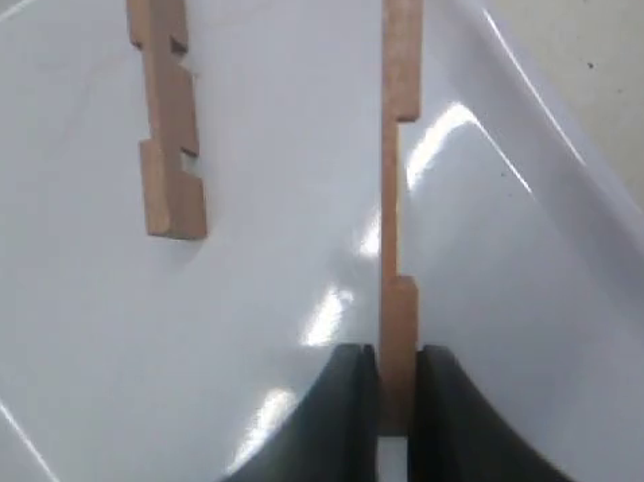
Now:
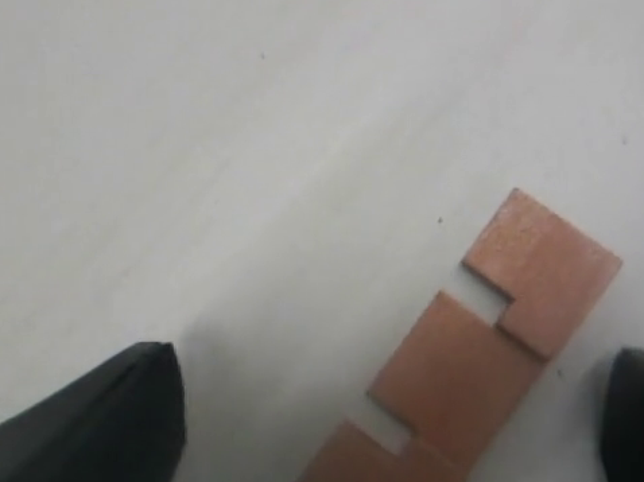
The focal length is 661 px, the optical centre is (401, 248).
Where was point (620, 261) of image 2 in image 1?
out of view
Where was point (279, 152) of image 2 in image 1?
out of view
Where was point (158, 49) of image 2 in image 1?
out of view
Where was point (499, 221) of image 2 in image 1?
out of view
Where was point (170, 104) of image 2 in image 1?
out of view
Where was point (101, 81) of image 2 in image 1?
out of view
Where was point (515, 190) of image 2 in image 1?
out of view
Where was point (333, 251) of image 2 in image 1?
out of view
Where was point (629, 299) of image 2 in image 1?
out of view
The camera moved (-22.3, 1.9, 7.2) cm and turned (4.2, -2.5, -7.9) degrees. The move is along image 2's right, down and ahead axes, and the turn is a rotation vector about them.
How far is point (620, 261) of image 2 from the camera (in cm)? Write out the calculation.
In image 1: out of view, so can't triangulate
Depth by eye ≈ 13.2 cm
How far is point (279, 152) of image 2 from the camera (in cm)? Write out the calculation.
In image 1: out of view, so can't triangulate
Depth by eye ≈ 14.1 cm
